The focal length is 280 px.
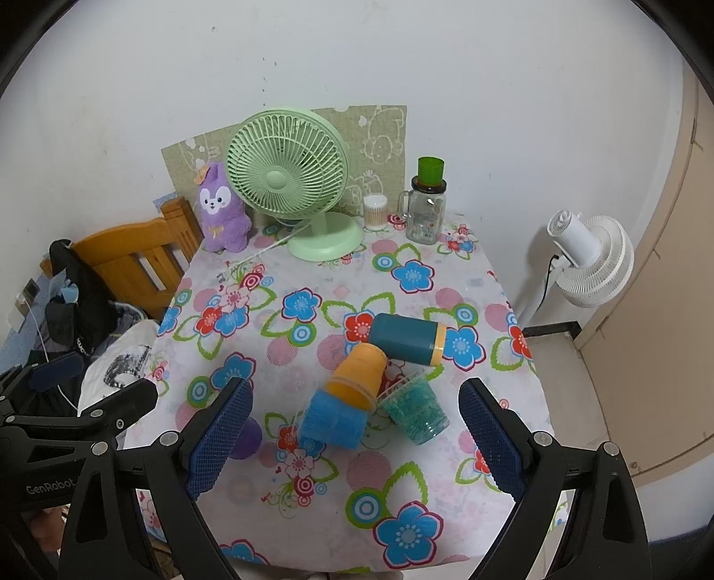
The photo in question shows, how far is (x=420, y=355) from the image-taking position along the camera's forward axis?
1.221 feet

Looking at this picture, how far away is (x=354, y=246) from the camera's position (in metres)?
0.589

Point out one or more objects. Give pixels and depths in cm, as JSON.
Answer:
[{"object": "white fan", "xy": [588, 263], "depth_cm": 53.7}]

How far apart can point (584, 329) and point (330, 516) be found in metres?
1.465

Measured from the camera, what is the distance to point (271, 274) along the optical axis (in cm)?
55.8

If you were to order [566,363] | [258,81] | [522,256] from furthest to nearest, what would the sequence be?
[566,363] > [522,256] > [258,81]

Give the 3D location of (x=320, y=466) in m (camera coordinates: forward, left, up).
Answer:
(0.315, 0.046, -0.211)

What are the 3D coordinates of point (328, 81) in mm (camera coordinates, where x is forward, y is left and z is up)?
(426, 55, 461)

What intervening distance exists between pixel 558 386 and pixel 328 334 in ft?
4.064

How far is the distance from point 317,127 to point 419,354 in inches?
14.05

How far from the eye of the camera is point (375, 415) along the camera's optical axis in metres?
0.358

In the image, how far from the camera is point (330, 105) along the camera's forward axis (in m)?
0.468

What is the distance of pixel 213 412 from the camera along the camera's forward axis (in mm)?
83

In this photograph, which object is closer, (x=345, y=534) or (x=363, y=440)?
(x=345, y=534)

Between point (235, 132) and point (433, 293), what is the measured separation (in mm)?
445

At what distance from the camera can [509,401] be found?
0.347 m

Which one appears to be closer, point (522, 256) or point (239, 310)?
point (239, 310)

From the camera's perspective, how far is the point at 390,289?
1.663ft
